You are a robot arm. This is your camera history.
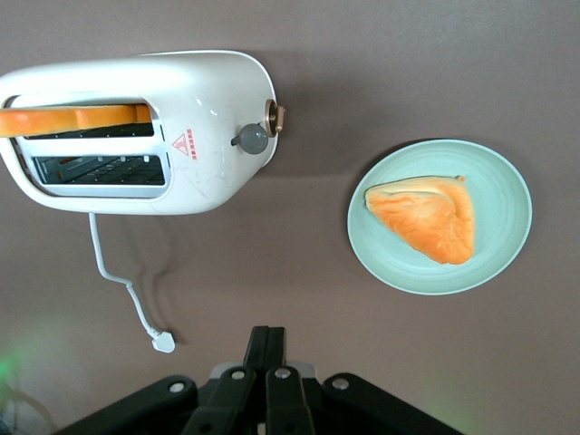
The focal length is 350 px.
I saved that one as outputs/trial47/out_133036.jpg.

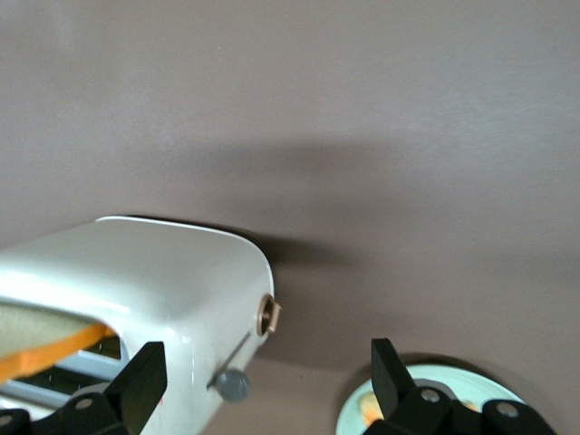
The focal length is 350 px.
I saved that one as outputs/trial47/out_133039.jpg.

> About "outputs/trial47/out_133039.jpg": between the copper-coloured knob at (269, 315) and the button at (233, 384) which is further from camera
It would be the copper-coloured knob.
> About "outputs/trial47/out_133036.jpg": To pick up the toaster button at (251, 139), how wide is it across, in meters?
Just about 0.024m.
